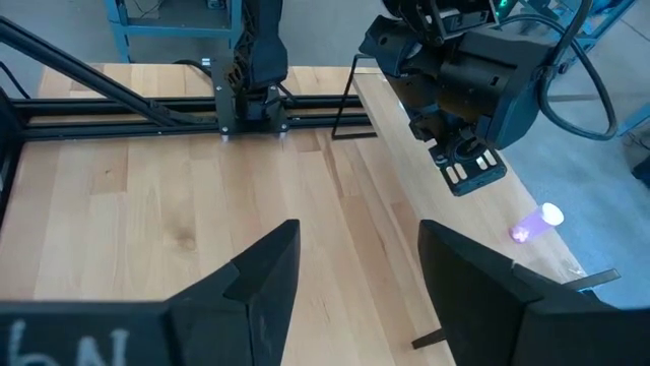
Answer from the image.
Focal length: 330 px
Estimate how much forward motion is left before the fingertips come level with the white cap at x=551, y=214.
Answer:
0.246 metres.
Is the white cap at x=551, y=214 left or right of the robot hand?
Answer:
Right.
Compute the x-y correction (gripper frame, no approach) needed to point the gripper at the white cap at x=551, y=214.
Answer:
Right 0.259 metres / down 0.116 metres.
